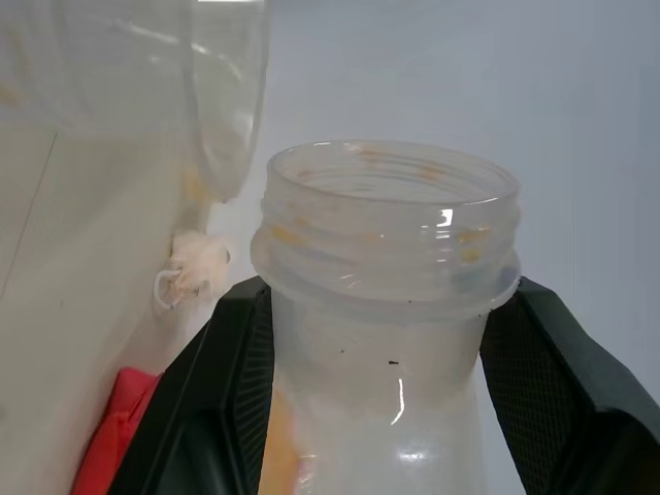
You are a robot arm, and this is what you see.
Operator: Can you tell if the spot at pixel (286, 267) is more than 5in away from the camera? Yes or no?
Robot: no
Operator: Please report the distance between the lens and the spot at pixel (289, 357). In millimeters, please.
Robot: 84mm
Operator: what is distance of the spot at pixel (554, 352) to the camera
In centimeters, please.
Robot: 6.4cm
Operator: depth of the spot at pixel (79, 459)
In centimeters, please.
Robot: 36.7cm
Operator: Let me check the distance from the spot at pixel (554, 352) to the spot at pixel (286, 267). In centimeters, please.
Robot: 4.8cm
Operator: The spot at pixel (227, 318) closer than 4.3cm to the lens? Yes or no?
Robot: no
